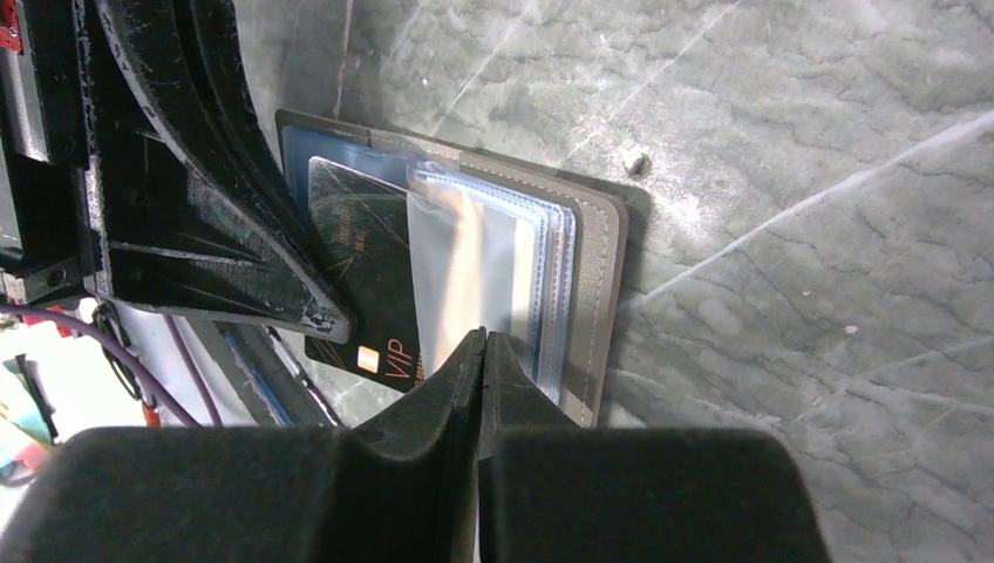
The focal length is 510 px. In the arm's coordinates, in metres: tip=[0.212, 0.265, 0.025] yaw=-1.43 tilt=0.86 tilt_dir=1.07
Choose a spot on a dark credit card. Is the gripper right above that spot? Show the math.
Dark credit card: pixel (356, 204)
Going straight down, the gripper lands at: (523, 324)
Offset right in the picture ≈ -0.067 m
Offset up in the picture ≈ 0.030 m
Picture right, in the arm's axes = (cos(yaw), sin(yaw)) = (cos(-1.43), sin(-1.43)) = (0.140, -0.990)
Picture up, in the arm's axes = (-sin(yaw), cos(yaw)) = (0.990, 0.140)
Move = offset right × picture right + offset up × picture up = -0.067 × (0.140, -0.990) + 0.030 × (0.990, 0.140) = (0.020, 0.071) m
New position = tip + move = (0.212, 0.265) + (0.020, 0.071) = (0.232, 0.336) m
Distance to move = √(0.020² + 0.071²) = 0.074 m
Lined up (within 0.02 m)? 0.074 ≥ 0.02, so no
